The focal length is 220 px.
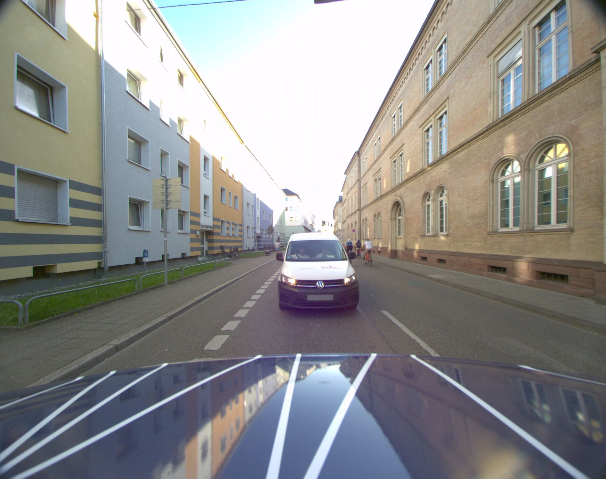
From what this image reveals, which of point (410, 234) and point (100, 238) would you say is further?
point (410, 234)

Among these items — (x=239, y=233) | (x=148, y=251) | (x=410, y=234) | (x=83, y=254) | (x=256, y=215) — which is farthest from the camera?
(x=256, y=215)

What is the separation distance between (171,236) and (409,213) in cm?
1522

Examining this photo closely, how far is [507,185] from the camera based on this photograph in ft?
28.5

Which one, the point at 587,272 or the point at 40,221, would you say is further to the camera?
the point at 40,221

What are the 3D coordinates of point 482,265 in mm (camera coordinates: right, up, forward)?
(7276, -1035, 9130)

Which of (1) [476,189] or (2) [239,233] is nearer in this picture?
(1) [476,189]

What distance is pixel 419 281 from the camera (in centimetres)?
965

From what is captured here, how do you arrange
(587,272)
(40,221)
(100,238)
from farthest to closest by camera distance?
(100,238) → (40,221) → (587,272)

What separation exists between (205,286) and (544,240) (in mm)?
10964

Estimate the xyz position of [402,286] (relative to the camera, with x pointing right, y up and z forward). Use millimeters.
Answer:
(3703, -1763, 8325)

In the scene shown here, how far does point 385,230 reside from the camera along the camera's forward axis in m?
21.2

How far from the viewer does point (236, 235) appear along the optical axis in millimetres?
22694

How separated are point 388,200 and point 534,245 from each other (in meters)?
13.8

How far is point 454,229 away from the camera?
11.0 m

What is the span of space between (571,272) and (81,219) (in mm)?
14342

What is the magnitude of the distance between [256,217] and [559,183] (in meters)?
26.3

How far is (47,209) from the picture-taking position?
627cm

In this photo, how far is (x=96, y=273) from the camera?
24.9 ft

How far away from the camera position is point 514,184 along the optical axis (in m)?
8.10

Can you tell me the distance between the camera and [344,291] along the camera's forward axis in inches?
171

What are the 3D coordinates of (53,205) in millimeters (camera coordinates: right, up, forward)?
(-7334, 983, 6419)

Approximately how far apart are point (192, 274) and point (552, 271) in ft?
40.9
